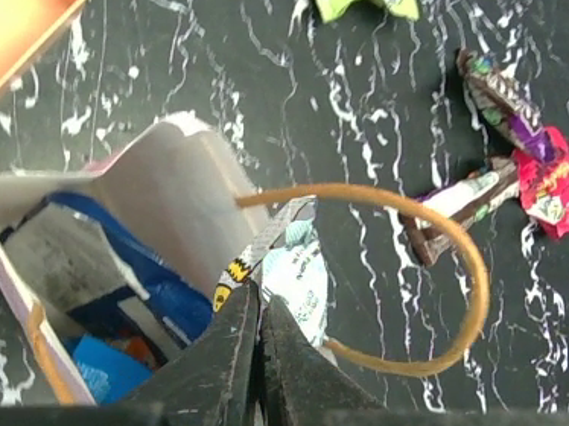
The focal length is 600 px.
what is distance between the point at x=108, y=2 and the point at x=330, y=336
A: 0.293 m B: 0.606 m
A
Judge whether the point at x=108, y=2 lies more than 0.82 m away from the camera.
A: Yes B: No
B
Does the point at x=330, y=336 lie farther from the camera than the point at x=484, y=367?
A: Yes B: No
B
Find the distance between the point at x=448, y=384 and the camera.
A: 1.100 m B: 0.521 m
B
